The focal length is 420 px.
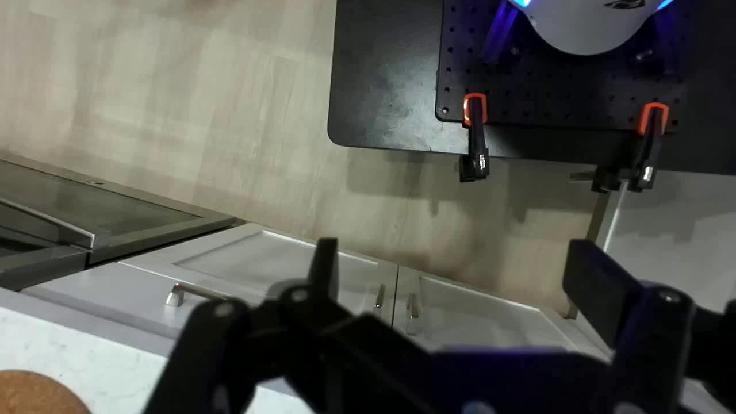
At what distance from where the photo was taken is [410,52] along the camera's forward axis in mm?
559

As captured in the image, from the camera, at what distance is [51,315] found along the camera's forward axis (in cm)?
43.9

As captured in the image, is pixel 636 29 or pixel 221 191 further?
pixel 221 191

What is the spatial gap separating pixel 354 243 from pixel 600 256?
1.26 meters

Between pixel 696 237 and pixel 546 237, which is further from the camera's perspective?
pixel 546 237

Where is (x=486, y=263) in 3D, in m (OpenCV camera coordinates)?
(0.367, 0.176, 1.345)

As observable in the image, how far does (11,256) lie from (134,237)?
23.3 cm

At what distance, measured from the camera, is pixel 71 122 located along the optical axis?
4.719 ft

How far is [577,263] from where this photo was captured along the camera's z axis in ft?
0.49

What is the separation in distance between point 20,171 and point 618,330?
1494mm

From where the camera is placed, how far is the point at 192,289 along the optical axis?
1.950 ft

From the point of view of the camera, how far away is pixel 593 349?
885 mm

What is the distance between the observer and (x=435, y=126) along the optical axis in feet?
1.84

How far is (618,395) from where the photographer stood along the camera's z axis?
0.236 feet

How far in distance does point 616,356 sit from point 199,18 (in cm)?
155.7

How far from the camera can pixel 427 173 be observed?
134.7 centimetres

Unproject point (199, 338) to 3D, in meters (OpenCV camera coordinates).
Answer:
(-0.039, 0.030, 0.096)

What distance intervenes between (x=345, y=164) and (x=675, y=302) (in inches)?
50.25

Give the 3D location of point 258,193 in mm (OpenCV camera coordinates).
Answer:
(-373, -49, 1398)

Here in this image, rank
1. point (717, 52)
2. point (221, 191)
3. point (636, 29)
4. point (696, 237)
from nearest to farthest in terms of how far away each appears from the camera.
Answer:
point (636, 29) → point (717, 52) → point (696, 237) → point (221, 191)

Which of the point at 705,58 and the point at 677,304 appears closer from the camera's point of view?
the point at 677,304

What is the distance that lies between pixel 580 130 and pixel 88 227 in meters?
0.76

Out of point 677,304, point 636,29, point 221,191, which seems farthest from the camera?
point 221,191
